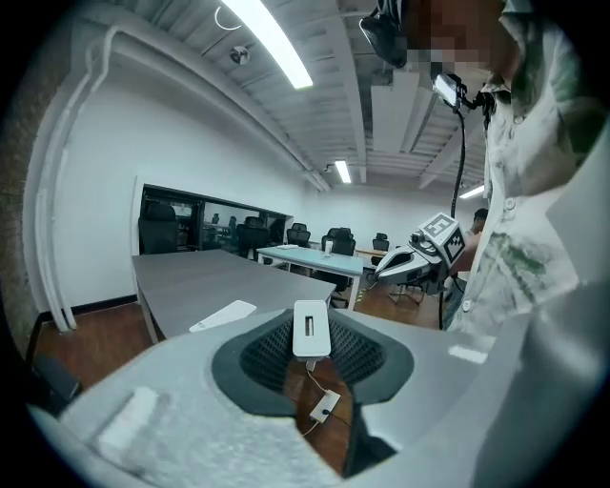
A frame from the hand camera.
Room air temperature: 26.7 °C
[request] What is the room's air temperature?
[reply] 26.7 °C
[request] is point [285, 156] closer than 300 cm to the camera
Answer yes or no.
[reply] Yes
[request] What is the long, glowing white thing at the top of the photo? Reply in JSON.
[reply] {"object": "ceiling light"}
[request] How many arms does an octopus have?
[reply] Eight arms
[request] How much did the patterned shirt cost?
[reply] The photo doesn't show the shirt's price, so I can't tell.
[request] How far from point [200, 213] is the spot at pixel [220, 315]? (in centimetres)
[reply] 203 cm
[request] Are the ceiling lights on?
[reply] Yes, the ceiling lights are on and glowing bright white.
[request] Answer this for the image: the spot at pixel [220, 315] closer to the camera than the grey table at pixel [190, 277]? Answer yes or no.
[reply] Yes
